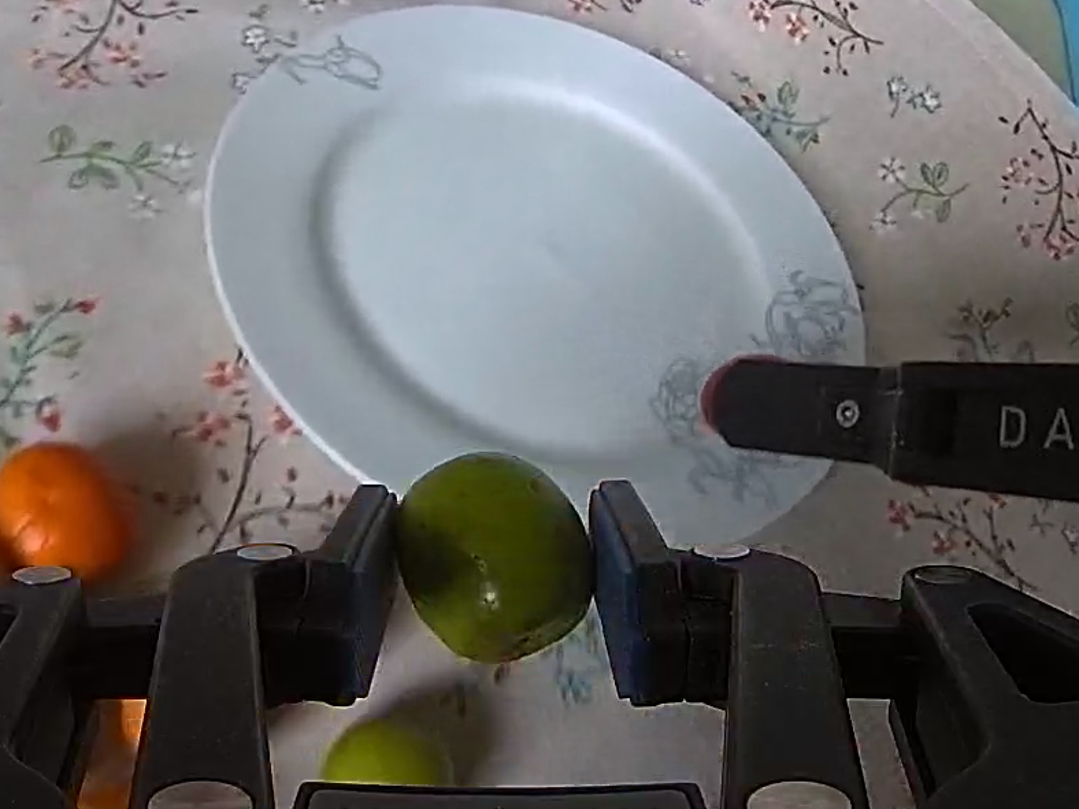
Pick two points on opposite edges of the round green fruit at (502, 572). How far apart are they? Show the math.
Actual span ≈ 3.0 cm
Edges: (446, 461), (541, 649)
Span in pixels = √((541 - 446)² + (649 - 461)²) = 211 px
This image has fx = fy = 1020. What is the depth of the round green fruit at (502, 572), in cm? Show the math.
Distance = focal length × actual span / span in pixels = 1020 × 3.0 / 211 = 14.5 cm
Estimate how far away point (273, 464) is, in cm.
24.3
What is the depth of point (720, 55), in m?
0.403
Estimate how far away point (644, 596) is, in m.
0.105
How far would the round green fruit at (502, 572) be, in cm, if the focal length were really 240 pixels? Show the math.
Distance = focal length × actual span / span in pixels = 240 × 3.0 / 211 = 3.4 cm
